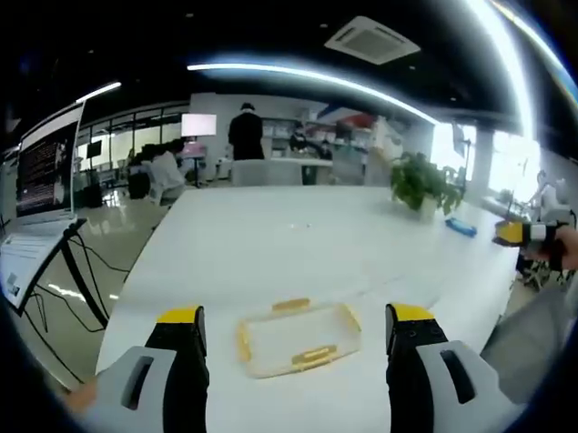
- I want to know how far the surface at x=282, y=122 is from the camera.
1) 4.5 m
2) 8.0 m
- 1)
- Of the surface at x=320, y=263 and the surface at x=450, y=196, which has the smaller depth?
1) the surface at x=320, y=263
2) the surface at x=450, y=196
- 1)
- How far is the surface at x=289, y=99 from me, looking through this camera?
1) 4.4 m
2) 2.8 m
- 1)
- Given the surface at x=399, y=203 and the surface at x=390, y=79, return the one farther from the camera.
1) the surface at x=390, y=79
2) the surface at x=399, y=203
- 1)
- How much distance lies between the surface at x=289, y=99 and the surface at x=399, y=203, point to point?
1) 0.5 m
2) 1.1 m
3) 2.3 m
4) 4.6 m
- 4)
- What is the true 3D distance from the surface at x=282, y=122 to the surface at x=450, y=196?
1) 4.6 m
2) 7.6 m
3) 1.7 m
4) 2.8 m
- 1)
